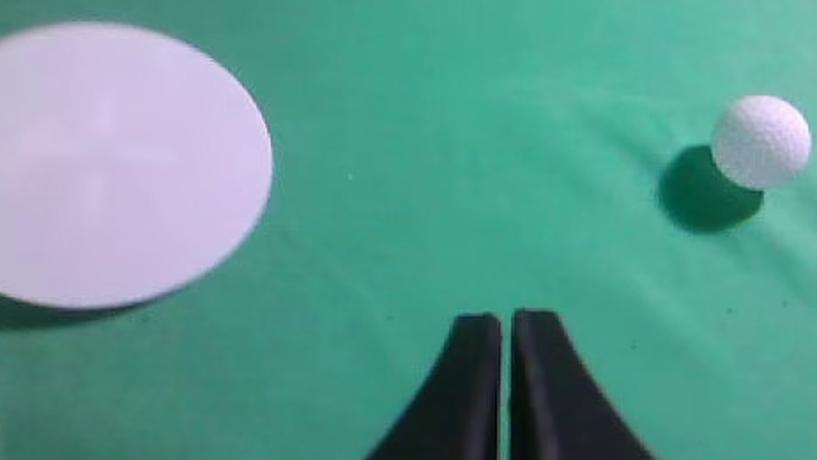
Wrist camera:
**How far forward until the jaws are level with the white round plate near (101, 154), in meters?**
0.192 m.

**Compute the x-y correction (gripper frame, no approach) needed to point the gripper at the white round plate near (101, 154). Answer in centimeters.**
Left 14.6 cm / down 4.2 cm.

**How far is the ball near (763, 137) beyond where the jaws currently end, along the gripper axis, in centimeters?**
23.2 cm.

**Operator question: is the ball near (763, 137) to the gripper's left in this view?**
No.

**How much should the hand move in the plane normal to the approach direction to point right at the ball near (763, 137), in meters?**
Right 0.104 m / down 0.049 m.

